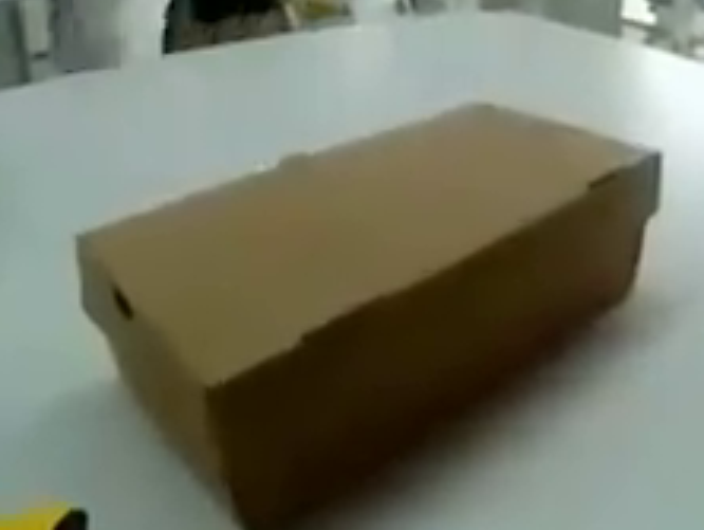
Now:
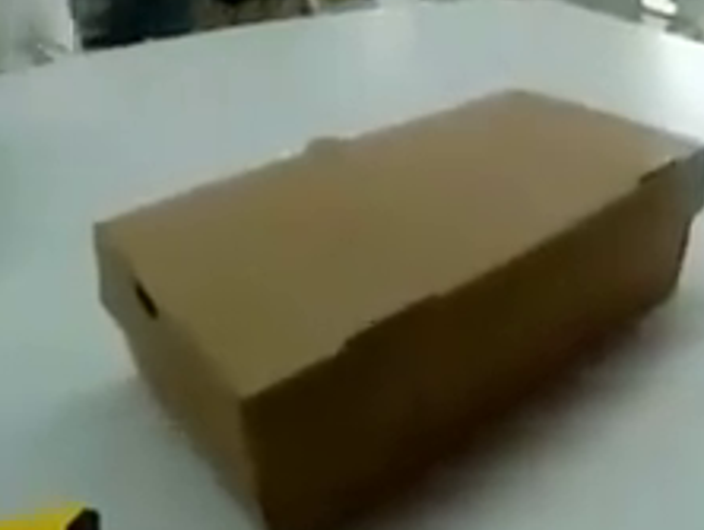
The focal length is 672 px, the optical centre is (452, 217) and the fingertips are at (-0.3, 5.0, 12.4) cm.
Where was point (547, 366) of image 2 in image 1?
[505, 362]
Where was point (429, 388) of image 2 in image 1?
[386, 379]
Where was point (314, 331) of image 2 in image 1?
[276, 329]
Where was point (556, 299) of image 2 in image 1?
[513, 297]
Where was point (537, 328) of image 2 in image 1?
[495, 324]
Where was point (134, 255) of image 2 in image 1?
[114, 264]
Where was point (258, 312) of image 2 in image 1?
[227, 312]
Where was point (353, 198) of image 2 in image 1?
[321, 208]
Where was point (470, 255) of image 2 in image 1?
[424, 258]
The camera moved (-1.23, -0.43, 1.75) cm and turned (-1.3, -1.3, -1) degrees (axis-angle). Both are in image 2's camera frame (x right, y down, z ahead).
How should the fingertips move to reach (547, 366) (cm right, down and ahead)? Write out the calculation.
Match in image 1: (505, 362)
Lens distortion: small
With the camera's turn undone = (505, 362) rotated by (1.3, 1.3, 1) degrees = (518, 347)
Disparity in x = 518 - 547 = -29 px
Pixels from centre = 518 - 452 = 66 px
Depth = (focal length × move right - pixels from centre × move ahead) / disparity = (672 × (-1.23) - 66 × 1.75) / (-29) = (-826.56 - 115.5) / (-29) = -942.06 / (-29) = 32.5 cm
Right of the camera ≈ 4.7 cm
Down from the camera ≈ 7.4 cm
From the fingertips = (right, down, depth) - fingertips = (4.7, 7.4, 32.5) - (-0.3, 5.0, 12.4) = (5.0, 2.4, 20.1) cm
Would the fingertips close on that exact spot? no
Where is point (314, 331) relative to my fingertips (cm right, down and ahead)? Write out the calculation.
Match in image 1: (276, 329)
Lens distortion: too large to triangulate
Depth by eye ≈ 21.9 cm
Right of the camera = (x - centre x) × depth / focal length = (314 - 452) × 21.9 / 672 = -4.5 cm
Down from the camera = (y - centre y) × depth / focal length = (331 - 217) × 21.9 / 672 = 3.7 cm
From the fingertips = (right, down, depth) - fingertips = (-4.5, 3.7, 21.9) - (-0.3, 5.0, 12.4) = (-4.2, -1.3, 9.5) cm
Would the fingertips close on that exact spot? no
